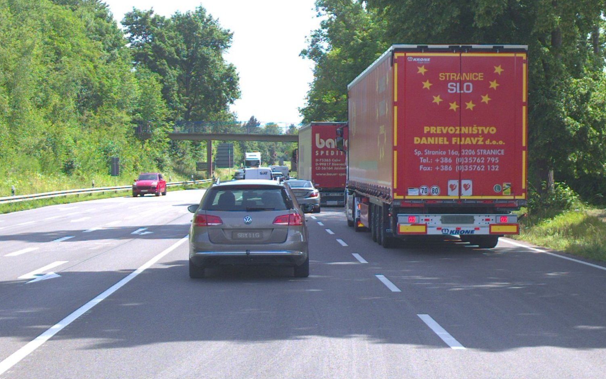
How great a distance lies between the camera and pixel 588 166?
4395cm

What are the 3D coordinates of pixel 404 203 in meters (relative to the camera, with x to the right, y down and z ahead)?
(1.91, 0.25, 26.20)

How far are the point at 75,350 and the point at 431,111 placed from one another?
1451 cm

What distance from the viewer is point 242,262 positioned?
754 inches

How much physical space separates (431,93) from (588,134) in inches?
713

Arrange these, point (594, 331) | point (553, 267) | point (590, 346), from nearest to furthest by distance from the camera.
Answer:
1. point (590, 346)
2. point (594, 331)
3. point (553, 267)

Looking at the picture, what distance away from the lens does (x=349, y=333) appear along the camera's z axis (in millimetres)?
13383

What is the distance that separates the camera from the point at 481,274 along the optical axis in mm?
21159

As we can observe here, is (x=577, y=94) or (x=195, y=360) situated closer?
(x=195, y=360)

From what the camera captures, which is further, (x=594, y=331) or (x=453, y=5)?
(x=453, y=5)

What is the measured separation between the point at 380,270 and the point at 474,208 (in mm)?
7658

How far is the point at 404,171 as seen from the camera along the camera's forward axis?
25.8 m

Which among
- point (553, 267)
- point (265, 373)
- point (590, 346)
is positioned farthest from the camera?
point (553, 267)

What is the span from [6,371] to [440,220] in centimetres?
1573

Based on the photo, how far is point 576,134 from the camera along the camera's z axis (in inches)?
1684

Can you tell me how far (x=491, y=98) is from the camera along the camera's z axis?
84.3 ft

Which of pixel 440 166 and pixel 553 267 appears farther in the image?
pixel 440 166

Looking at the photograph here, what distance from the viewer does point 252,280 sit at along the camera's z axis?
65.3 feet

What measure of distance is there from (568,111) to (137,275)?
24264 millimetres

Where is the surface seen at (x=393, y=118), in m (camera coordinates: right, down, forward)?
(1.90, -1.49, 29.22)

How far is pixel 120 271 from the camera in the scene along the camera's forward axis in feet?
72.6

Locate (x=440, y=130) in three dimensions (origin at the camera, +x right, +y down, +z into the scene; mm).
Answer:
(2546, -1088, 25695)

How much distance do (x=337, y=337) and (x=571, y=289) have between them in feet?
21.2
